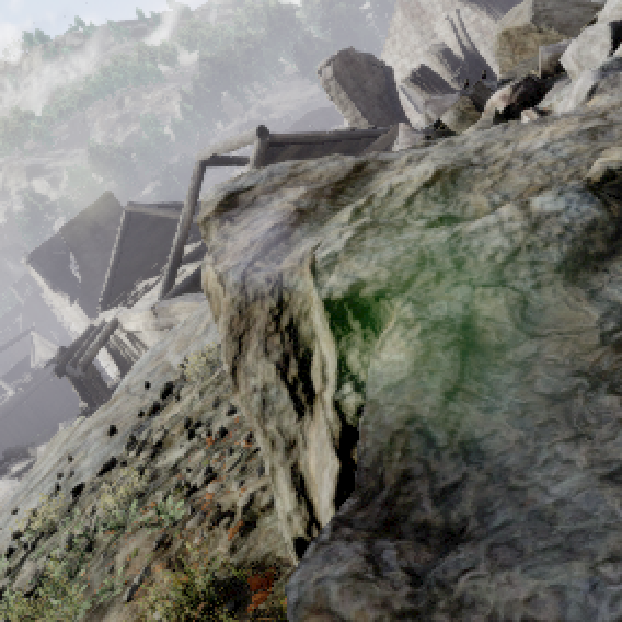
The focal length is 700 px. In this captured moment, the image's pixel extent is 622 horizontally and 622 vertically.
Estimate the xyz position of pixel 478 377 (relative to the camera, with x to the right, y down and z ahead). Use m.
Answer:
(0.37, 0.14, 1.80)

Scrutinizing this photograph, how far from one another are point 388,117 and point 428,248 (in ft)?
85.8

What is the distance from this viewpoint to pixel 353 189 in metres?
3.60

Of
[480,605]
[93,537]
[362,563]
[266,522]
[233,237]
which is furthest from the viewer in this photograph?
[93,537]

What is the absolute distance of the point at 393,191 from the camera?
3144 mm

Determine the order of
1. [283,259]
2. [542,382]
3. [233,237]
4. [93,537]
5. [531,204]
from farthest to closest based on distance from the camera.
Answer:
[93,537] → [233,237] → [283,259] → [531,204] → [542,382]

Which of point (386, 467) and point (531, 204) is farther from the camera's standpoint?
point (531, 204)

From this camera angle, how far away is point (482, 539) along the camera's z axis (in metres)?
1.36

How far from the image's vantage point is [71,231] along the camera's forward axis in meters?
39.7

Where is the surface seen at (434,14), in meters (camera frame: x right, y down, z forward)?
(6.53, -16.27, 38.57)

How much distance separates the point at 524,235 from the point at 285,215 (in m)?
1.20

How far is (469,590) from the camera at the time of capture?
1.25 metres

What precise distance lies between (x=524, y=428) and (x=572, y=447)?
0.11m

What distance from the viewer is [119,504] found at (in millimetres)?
4803

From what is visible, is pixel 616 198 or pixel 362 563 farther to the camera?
pixel 616 198

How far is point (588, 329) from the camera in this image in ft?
6.25

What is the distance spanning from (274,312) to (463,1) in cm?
3531

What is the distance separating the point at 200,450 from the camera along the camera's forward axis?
4.91 m

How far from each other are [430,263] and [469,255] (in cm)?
12

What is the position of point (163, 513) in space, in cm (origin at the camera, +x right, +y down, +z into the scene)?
(-92, 120, 433)

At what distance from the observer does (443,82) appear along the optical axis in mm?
29876

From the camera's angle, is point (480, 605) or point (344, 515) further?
point (344, 515)

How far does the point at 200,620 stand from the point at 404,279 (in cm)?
193
